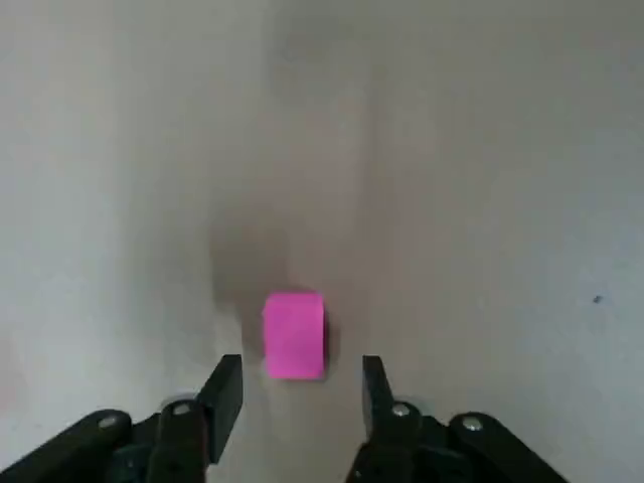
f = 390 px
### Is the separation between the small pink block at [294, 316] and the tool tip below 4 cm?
Yes.

